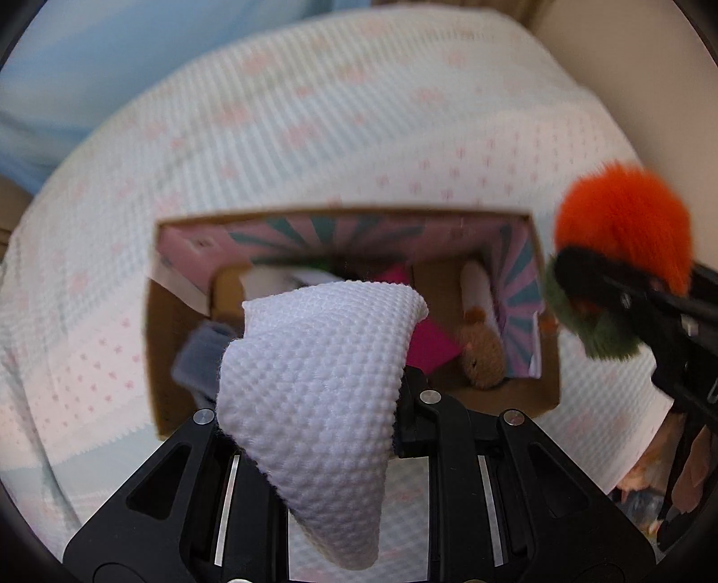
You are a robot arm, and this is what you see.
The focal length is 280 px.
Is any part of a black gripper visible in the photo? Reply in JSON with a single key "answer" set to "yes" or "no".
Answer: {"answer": "yes"}
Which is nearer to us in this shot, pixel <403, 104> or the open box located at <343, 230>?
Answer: the open box located at <343, 230>
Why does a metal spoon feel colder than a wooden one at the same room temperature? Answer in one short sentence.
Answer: Metal conducts heat away from your hand faster than wood does.
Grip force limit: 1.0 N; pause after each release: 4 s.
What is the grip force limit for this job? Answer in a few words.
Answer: 1.0 N
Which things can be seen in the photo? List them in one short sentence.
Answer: There is a white textured cloth, an open cardboard box with several items inside, a fluffy orange and green item, and black gripper parts.
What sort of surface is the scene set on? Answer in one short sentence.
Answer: It is set on a soft, pale fabric surface with a printed pattern.
